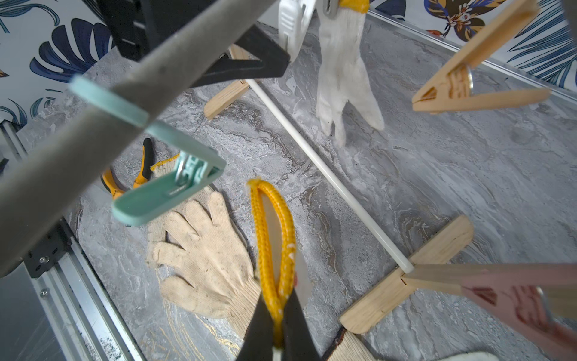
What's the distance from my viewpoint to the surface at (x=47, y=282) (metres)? 0.354 metres.
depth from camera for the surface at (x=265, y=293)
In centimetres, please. 7.8 centimetres.
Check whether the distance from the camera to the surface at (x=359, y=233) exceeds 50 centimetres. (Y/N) N.
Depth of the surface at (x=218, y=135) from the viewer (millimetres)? 403 millimetres.
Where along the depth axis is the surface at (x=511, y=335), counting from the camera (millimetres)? 253 millimetres.
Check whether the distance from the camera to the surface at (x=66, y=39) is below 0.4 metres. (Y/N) N.
